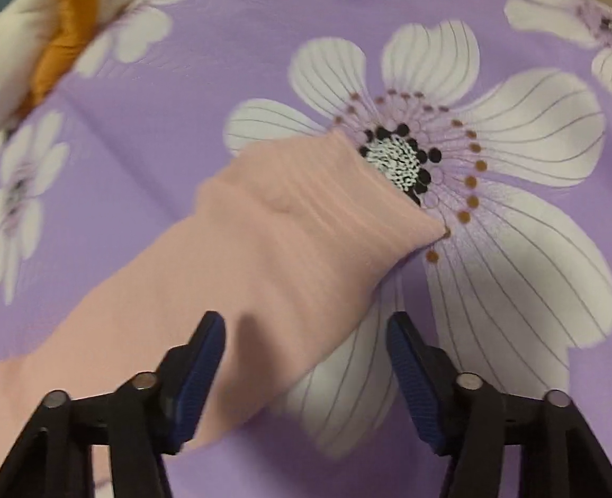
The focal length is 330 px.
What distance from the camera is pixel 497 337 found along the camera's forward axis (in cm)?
11.1

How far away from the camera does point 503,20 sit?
160 millimetres

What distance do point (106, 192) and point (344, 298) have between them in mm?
224

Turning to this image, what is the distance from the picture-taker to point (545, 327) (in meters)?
0.102

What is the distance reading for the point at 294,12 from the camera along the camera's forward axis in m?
0.266

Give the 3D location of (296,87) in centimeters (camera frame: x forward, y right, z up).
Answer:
(21.5, -0.7, 11.6)

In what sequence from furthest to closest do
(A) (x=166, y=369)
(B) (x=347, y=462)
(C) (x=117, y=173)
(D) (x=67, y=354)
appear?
(C) (x=117, y=173) → (D) (x=67, y=354) → (B) (x=347, y=462) → (A) (x=166, y=369)

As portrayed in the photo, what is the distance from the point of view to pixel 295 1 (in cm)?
27.7

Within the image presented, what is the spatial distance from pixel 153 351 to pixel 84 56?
45.6 cm

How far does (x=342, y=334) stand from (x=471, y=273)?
60 mm

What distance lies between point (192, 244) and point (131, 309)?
0.188 ft

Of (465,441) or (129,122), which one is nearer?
(465,441)

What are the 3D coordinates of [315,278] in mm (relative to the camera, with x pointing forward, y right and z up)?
(149, 4, -13)

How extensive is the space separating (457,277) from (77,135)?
15.57 inches

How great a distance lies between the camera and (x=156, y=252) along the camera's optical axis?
190 mm

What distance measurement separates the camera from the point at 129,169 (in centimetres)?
24.0

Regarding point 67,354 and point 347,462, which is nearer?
point 347,462

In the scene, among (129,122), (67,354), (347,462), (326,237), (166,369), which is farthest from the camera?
(129,122)

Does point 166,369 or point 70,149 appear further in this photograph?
point 70,149

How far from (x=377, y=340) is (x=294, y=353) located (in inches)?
1.42

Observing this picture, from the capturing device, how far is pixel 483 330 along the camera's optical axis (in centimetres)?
11.4

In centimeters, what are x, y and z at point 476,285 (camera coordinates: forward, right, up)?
(12.1, 7.0, -1.6)

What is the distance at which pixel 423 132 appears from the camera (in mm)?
158
